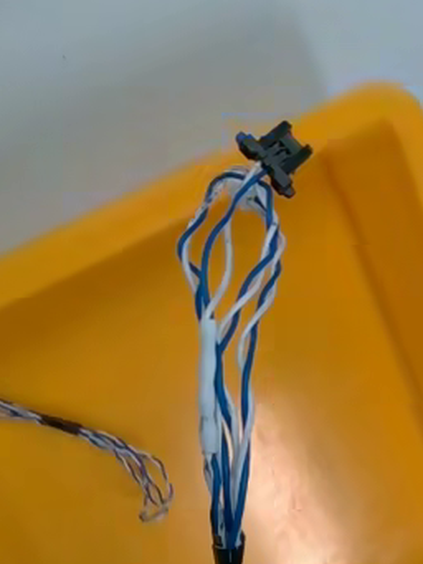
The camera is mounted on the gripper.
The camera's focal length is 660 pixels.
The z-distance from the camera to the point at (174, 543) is 339 mm.
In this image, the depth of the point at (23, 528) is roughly 316 mm.
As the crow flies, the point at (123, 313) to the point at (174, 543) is 126 mm.
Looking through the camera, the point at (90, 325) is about 311 mm away.
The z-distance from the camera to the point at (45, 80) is 293 mm.
